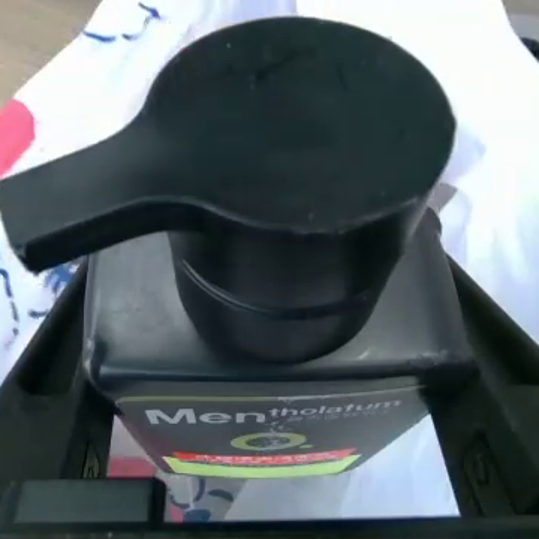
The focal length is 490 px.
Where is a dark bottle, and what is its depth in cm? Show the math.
Position in the image: (276, 346)
Endpoints: (94, 384), (455, 124)
Apparent size = √((455 - 94)² + (384 - 124)²) = 445 px
Real size ≈ 5.8 cm
Depth = focal length · real size / apparent size = 490 · 5.8 / 445 = 6.4 cm
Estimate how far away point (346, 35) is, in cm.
5.8
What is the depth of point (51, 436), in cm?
7.3
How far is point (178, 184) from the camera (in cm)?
4.9
